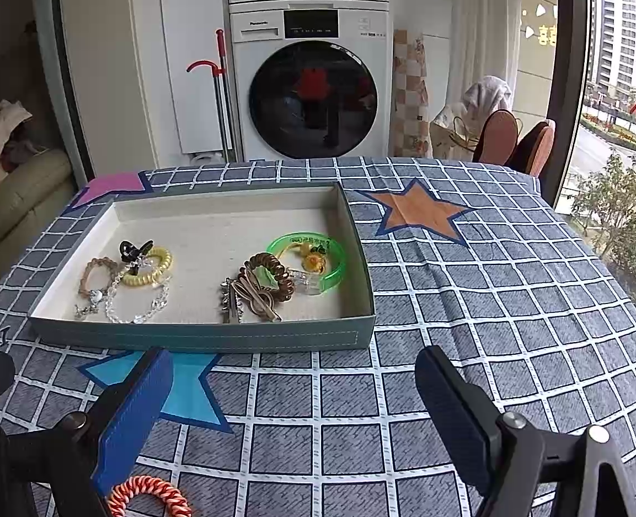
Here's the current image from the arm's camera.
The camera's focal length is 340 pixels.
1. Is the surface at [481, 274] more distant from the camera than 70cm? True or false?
False.
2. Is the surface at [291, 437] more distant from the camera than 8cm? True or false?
True.
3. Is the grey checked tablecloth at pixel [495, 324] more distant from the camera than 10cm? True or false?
True.
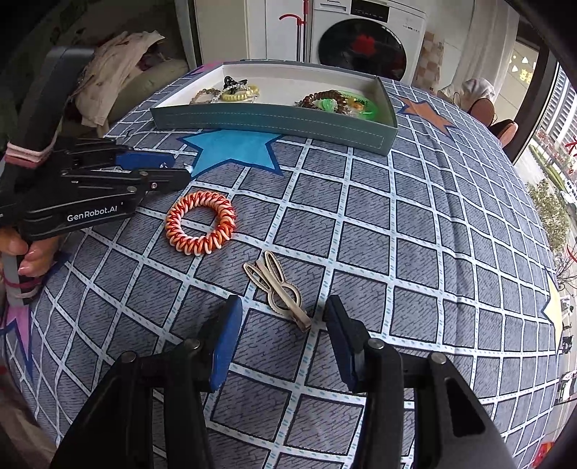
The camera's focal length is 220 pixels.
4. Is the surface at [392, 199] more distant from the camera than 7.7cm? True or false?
True.
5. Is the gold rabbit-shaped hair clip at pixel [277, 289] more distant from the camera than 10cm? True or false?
True.
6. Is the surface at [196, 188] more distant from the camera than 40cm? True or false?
False.
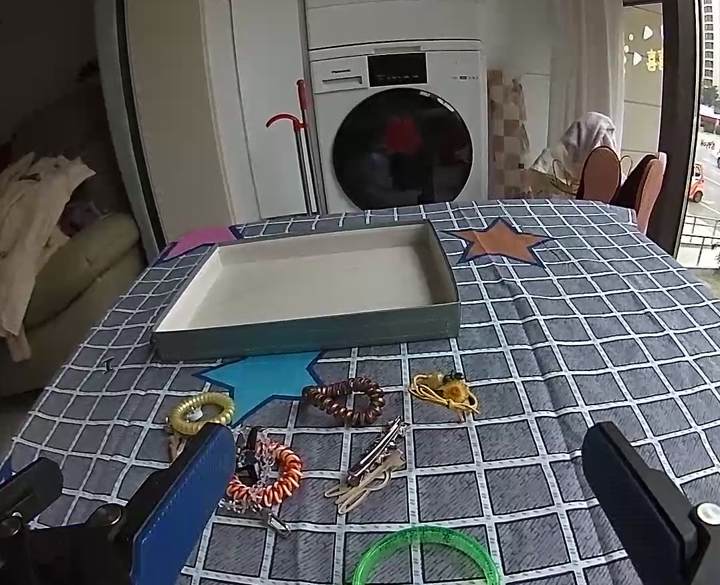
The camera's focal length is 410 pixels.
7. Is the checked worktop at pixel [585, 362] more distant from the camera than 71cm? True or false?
False.
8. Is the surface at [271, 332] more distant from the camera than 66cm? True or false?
False.
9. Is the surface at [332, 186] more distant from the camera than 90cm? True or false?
True.
